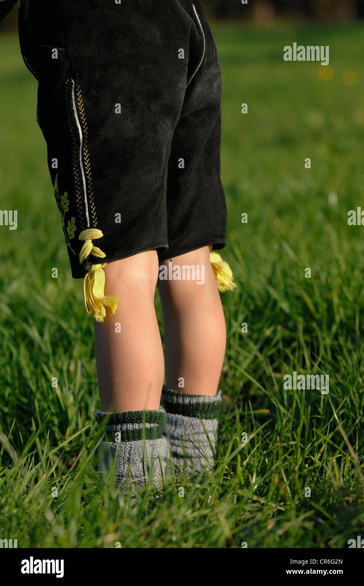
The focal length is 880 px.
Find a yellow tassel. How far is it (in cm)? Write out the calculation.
Location: (95, 278)
Edges: (88, 229), (102, 321)
Span in the image = sqrt((102 - 88)^2 + (321 - 229)^2) = 93 px
Actual span ≈ 11.4 cm
Distance from the camera = focal length * actual span / span in the image = 880 * 11.4 / 93 = 107.9 cm
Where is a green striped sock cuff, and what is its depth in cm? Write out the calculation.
Location: (132, 425)
Edges: (100, 424), (163, 423)
Span in the image = sqrt((163 - 100)^2 + (424 - 423)^2) = 63 px
Actual span ≈ 8.0 cm
Distance from the camera = focal length * actual span / span in the image = 880 * 8.0 / 63 = 111.7 cm
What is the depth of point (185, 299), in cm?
121.8
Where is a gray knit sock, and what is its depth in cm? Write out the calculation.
Location: (133, 447)
Edges: (130, 412), (133, 503)
Span in the image = sqrt((133 - 130)^2 + (503 - 412)^2) = 91 px
Actual span ≈ 11.5 cm
Distance from the camera = focal length * actual span / span in the image = 880 * 11.5 / 91 = 111.2 cm
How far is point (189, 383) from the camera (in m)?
1.235
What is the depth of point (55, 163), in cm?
110.2
